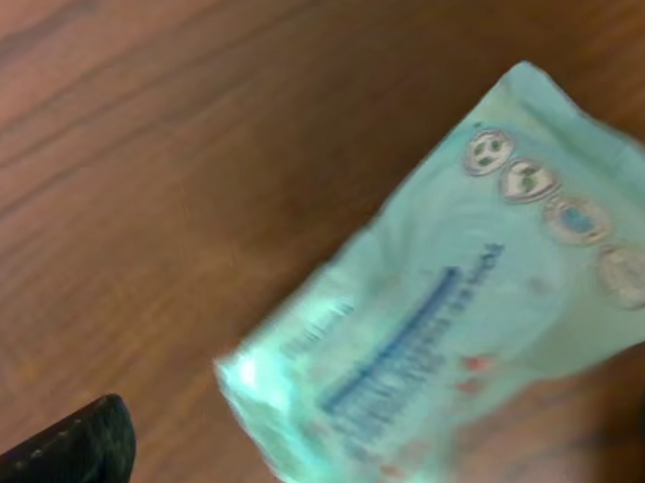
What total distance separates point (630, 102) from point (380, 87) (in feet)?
0.237

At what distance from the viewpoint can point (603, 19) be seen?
13.6cm

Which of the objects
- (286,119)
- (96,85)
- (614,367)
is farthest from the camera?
(96,85)

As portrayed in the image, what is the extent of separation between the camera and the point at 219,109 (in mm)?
170

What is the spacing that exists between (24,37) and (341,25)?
0.390ft

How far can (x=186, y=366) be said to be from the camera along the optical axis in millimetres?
171

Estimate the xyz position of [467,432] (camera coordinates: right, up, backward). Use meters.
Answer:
(0.043, -0.057, -0.144)

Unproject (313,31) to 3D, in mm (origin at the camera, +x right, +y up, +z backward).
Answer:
(-2, 67, -161)

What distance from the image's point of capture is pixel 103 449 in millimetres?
89

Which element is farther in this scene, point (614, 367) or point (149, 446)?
point (149, 446)

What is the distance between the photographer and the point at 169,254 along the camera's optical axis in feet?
0.570

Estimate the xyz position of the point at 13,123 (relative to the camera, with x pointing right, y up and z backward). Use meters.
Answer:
(-0.111, 0.043, -0.193)

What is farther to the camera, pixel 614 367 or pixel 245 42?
pixel 245 42

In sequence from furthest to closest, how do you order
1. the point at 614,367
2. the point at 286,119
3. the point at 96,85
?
the point at 96,85 → the point at 286,119 → the point at 614,367

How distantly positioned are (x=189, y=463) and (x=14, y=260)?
97mm

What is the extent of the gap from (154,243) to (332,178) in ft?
0.214

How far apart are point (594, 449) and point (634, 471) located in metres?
0.012

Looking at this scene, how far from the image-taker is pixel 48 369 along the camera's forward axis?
18.7cm

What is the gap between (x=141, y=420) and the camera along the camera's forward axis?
0.575 ft

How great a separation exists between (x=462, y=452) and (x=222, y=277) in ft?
0.303

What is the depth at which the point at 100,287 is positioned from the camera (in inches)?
7.14

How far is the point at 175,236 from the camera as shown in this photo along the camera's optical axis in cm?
17.3

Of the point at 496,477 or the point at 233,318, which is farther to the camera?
the point at 233,318
